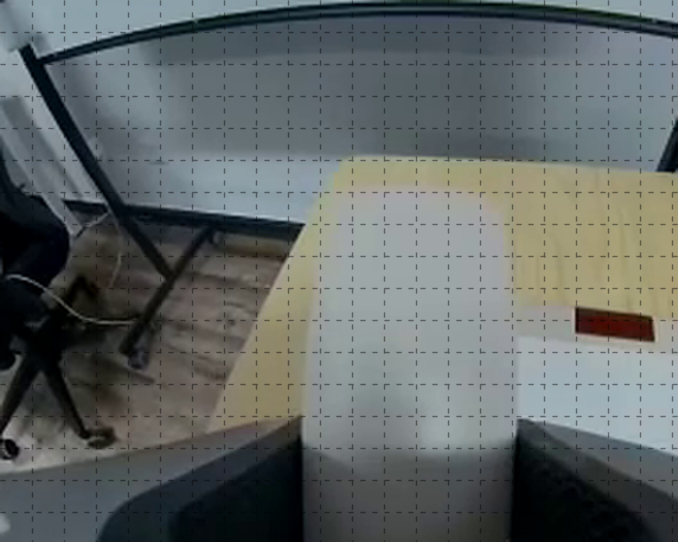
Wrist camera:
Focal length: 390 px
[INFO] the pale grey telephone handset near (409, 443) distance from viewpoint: 7.9 cm
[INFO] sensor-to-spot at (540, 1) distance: 34.4 cm
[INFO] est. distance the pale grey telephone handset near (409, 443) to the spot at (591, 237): 27.7 cm
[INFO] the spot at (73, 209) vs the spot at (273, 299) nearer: The spot at (273, 299)
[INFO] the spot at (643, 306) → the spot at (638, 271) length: 3.4 cm
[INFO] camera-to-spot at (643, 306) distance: 22.1 cm
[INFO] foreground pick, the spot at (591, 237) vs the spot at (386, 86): The spot at (591, 237)
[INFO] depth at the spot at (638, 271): 23.9 cm
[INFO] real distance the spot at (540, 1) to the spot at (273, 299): 43.2 cm
